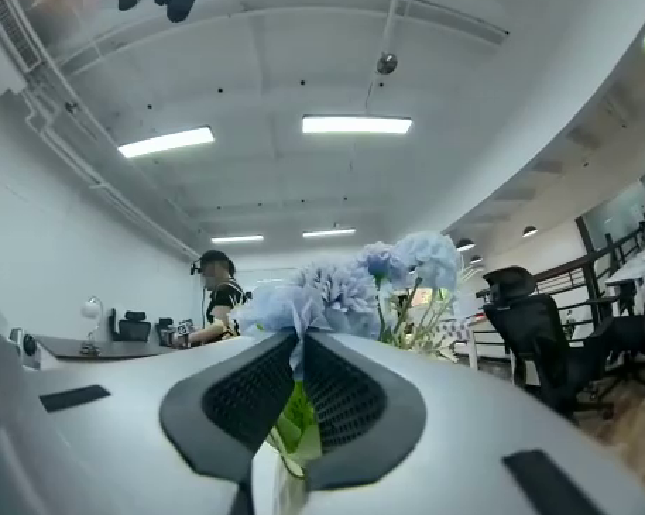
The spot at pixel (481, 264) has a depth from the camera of 5.39 m.
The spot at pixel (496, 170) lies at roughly 2.34 m from the camera.
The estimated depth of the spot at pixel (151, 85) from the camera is 1.64 m.
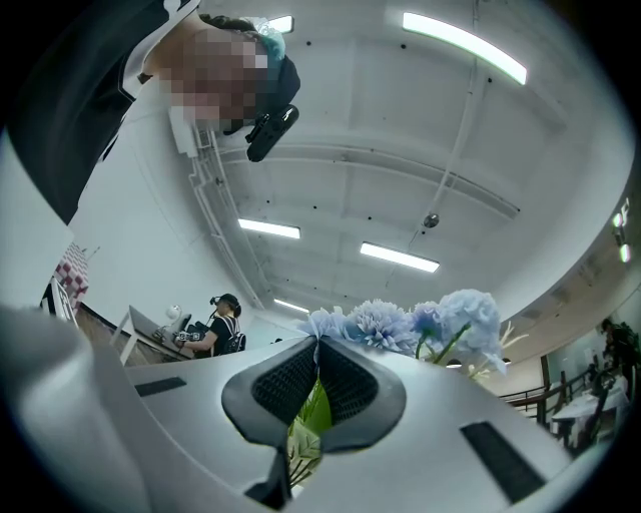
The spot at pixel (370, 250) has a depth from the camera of 2.15 m.
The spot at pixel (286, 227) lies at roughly 2.33 m from the camera.
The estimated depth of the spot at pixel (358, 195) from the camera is 2.47 m.
